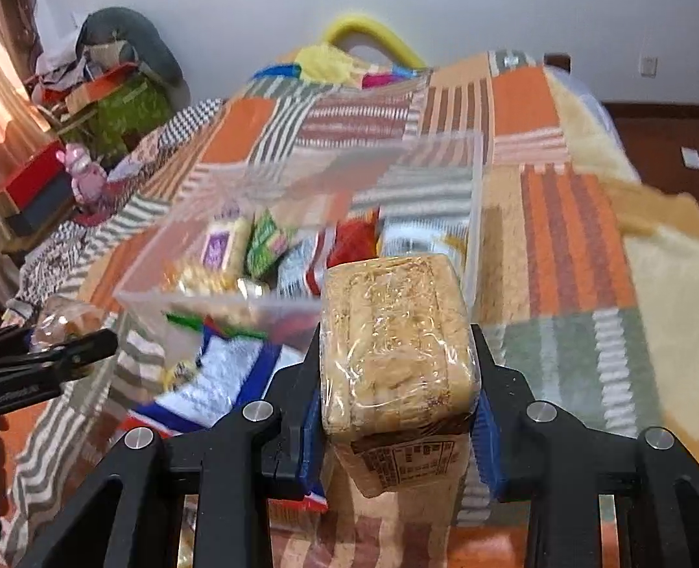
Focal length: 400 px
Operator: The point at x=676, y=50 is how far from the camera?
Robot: Depth: 1043 mm.
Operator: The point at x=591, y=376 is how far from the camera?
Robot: Depth: 175 mm.
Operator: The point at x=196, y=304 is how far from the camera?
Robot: Depth: 227 mm.
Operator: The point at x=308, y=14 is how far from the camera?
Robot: Depth: 1332 mm.
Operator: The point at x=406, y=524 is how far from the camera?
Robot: Depth: 160 mm.
